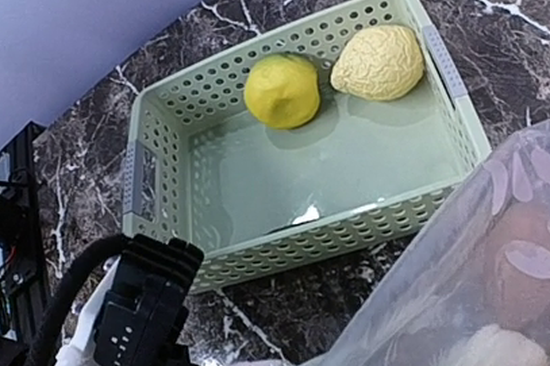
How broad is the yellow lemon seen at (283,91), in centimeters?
6.7 cm.
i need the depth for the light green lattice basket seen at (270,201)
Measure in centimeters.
43.1 cm.
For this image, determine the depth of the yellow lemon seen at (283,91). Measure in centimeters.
40.5 cm.
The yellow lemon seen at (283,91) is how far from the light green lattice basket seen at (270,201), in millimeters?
103 mm.
